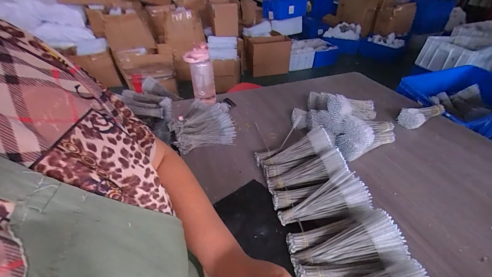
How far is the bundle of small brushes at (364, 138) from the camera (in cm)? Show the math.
Edges: (335, 140), (395, 139)
Real size ≈ 22.6 cm
Apparent size = √((395 − 335)² + (140 − 139)²) = 60 px
Focal length ≈ 230 px
Distance from the camera = focal length × real size ÷ apparent size = 230 × 22.6 ÷ 60 = 86.6 cm
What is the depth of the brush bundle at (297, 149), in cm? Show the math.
Edges: (258, 165), (327, 134)
Real size ≈ 25.8 cm
Apparent size = √((327 − 258)² + (165 − 134)²) = 76 px
Distance from the camera = focal length × real size ÷ apparent size = 230 × 25.8 ÷ 76 = 78.1 cm
